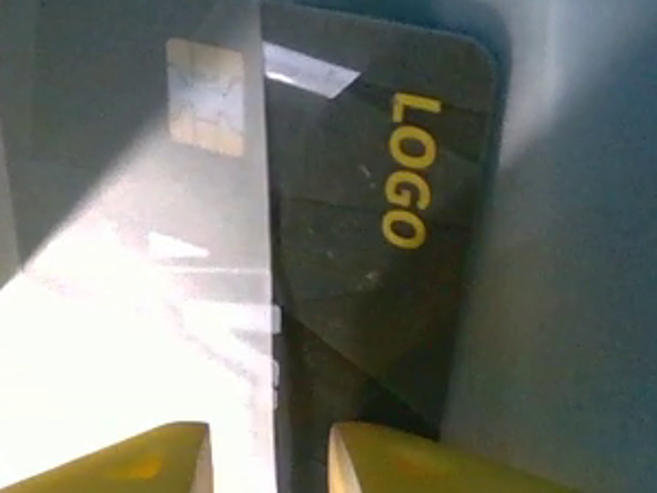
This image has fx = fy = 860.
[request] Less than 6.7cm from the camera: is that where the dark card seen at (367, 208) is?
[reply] No
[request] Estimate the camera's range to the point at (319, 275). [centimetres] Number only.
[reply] 9.3
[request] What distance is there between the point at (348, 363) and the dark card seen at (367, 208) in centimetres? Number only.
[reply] 2.0
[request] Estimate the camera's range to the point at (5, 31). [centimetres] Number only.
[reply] 9.8
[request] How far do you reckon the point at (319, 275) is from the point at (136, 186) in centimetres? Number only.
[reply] 2.5
